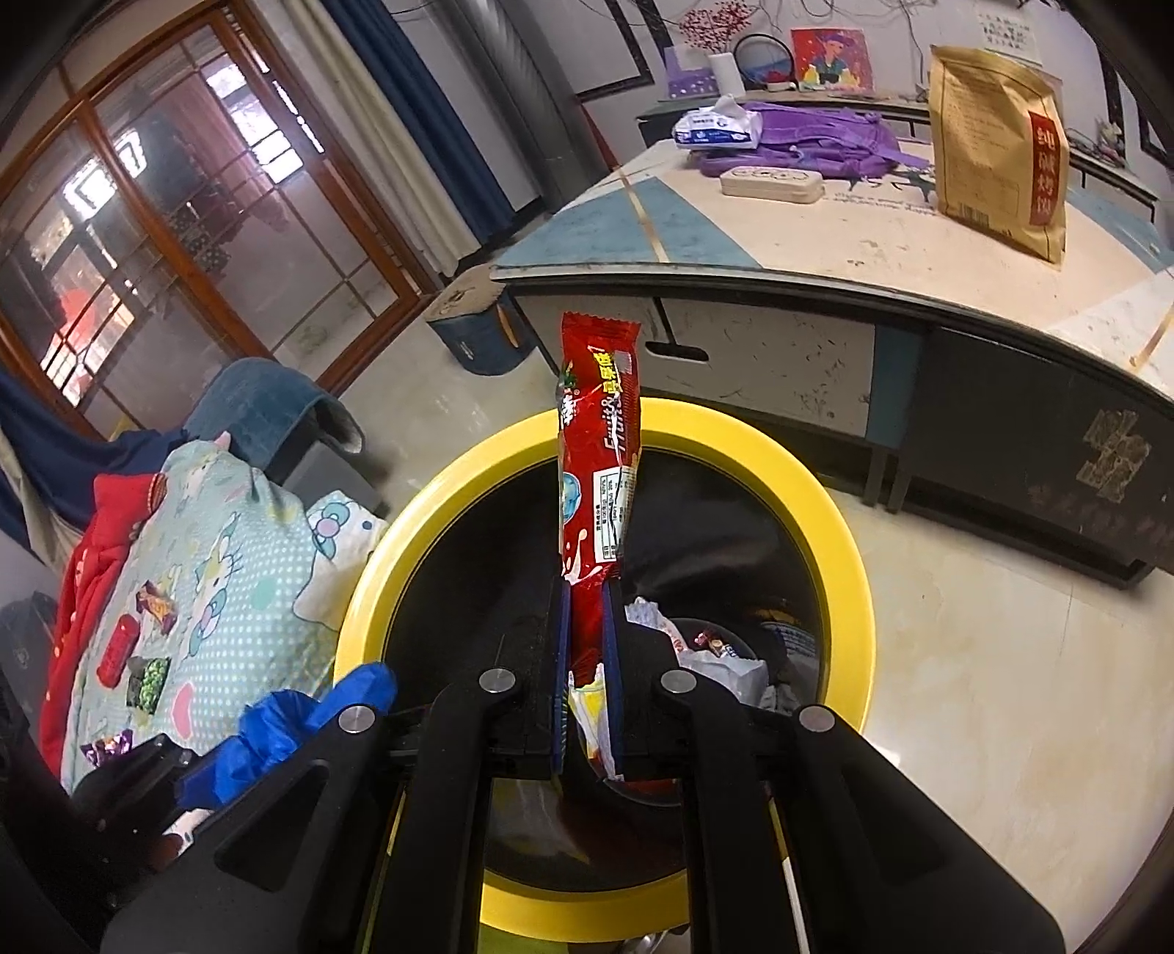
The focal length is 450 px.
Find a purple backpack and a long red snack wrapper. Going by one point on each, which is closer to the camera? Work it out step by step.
Purple backpack: at (837, 144), depth ≈ 49.2 cm
Long red snack wrapper: at (596, 382), depth ≈ 13.5 cm
Depths: 13.5 < 49.2
Closer: long red snack wrapper
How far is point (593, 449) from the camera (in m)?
0.13
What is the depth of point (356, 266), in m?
1.78
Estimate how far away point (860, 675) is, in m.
0.13
